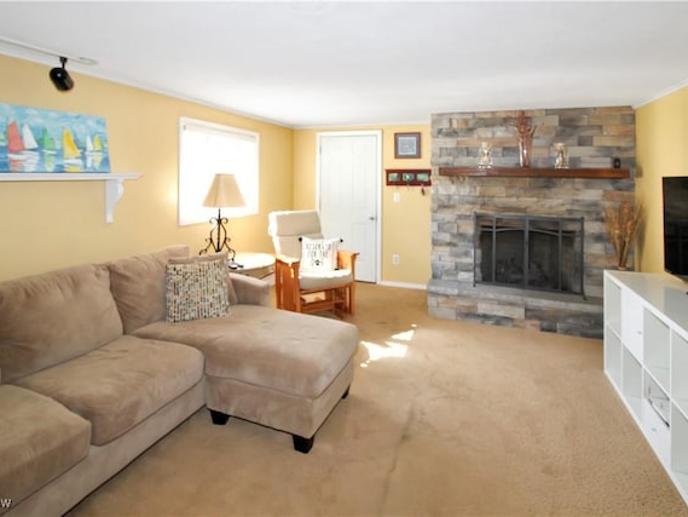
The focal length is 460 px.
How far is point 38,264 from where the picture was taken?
278cm

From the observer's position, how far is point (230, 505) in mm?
1907

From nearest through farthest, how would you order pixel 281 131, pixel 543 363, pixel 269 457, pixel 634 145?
pixel 269 457 < pixel 543 363 < pixel 634 145 < pixel 281 131

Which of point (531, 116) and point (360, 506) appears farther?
point (531, 116)

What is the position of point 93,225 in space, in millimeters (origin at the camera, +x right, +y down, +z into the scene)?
(-1745, -228, 3147)

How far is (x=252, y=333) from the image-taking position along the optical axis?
8.57 ft

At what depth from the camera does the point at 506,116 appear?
4.59m

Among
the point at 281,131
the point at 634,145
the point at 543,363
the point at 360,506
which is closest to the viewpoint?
the point at 360,506

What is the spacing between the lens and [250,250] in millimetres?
5195

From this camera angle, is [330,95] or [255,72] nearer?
[255,72]

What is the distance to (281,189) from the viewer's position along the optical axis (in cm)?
594

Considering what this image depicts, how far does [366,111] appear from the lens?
15.5ft

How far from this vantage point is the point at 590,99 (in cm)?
401

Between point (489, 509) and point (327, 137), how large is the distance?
4936 mm

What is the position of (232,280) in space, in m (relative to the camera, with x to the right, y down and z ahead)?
(-0.82, 0.16, 3.37)

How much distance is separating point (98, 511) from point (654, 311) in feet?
8.91

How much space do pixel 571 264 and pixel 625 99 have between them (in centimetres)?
152

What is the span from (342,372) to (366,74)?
6.38 feet

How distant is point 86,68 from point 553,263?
4302 mm

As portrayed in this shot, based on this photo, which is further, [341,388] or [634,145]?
[634,145]

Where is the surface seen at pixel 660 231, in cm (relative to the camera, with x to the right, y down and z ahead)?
(251, -21, 370)

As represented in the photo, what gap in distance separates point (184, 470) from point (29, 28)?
2261mm

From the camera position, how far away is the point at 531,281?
4.69 m
